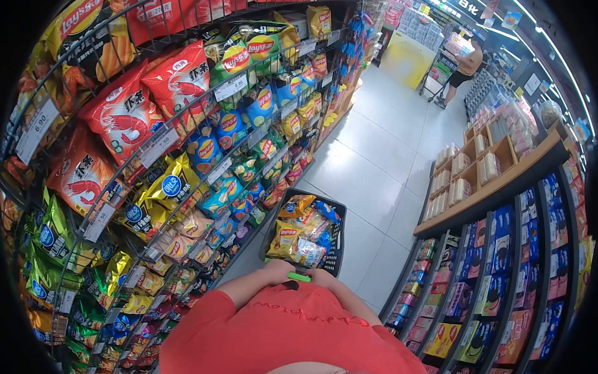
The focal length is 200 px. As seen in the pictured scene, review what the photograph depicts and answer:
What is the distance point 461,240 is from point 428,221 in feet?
1.61

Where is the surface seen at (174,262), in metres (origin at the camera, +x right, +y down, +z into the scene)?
(-0.518, 0.310, 0.653)

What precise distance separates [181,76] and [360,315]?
686mm

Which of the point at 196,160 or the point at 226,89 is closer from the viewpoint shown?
the point at 226,89

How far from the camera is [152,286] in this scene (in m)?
0.59

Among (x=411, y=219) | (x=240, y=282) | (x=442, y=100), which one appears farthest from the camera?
(x=442, y=100)

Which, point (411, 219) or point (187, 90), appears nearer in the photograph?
point (187, 90)

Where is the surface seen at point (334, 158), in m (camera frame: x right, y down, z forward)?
(0.343, -0.274, 1.876)

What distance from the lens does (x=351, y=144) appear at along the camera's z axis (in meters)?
1.98

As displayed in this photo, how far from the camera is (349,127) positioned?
207.5 cm

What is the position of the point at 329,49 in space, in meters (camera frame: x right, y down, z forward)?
(0.130, -0.586, 0.683)

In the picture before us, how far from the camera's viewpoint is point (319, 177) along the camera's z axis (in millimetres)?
1778

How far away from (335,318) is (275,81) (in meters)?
0.76

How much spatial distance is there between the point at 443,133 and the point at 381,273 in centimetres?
231.7

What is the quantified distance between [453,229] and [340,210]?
96.8 centimetres

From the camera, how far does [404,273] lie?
1367 millimetres

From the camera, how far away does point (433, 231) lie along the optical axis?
1.32m

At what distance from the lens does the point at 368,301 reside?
1.31 metres

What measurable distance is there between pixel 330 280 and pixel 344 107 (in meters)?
1.88

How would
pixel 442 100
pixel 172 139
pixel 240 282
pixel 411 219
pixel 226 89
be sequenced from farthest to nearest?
pixel 442 100
pixel 411 219
pixel 240 282
pixel 226 89
pixel 172 139

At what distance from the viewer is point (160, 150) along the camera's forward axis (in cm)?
32.6

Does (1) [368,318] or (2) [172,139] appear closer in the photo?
(2) [172,139]

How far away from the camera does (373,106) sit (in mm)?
2330
